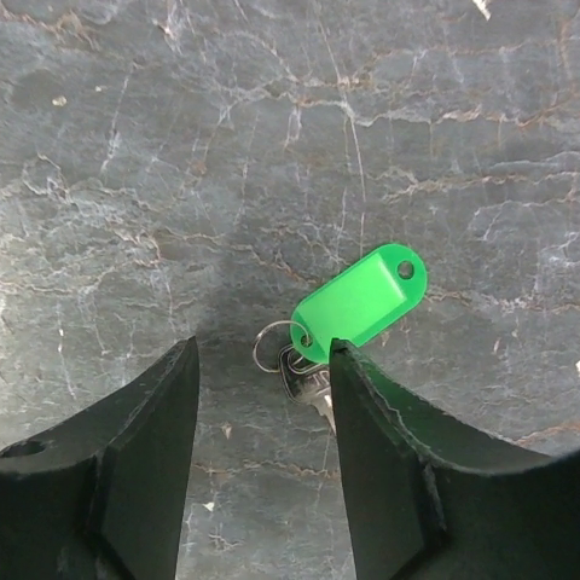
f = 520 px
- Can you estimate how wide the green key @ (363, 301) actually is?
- 2.2 cm or so.
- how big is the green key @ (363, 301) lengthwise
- Estimated 4.9 cm.
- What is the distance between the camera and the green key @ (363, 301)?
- Its depth is about 16.3 cm.
